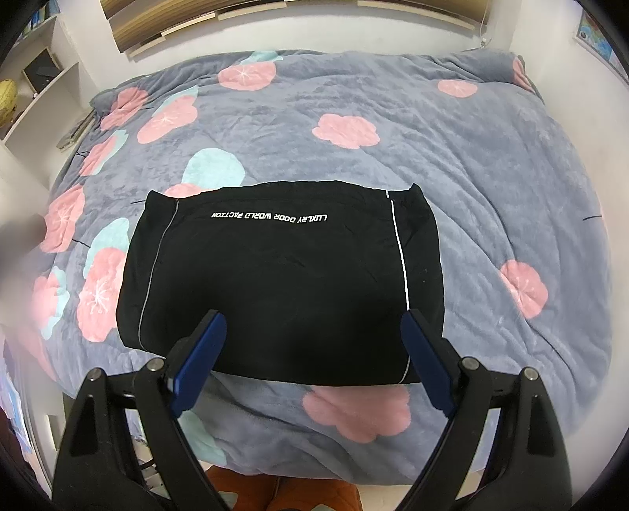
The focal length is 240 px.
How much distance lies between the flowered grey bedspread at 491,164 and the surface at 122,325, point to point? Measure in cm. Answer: 77.0
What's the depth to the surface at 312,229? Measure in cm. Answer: 31.1
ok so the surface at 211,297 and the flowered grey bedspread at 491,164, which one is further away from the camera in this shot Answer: flowered grey bedspread at 491,164
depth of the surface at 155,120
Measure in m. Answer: 0.572
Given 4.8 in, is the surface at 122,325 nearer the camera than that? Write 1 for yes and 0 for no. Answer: 0
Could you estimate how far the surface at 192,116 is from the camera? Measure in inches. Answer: 21.7
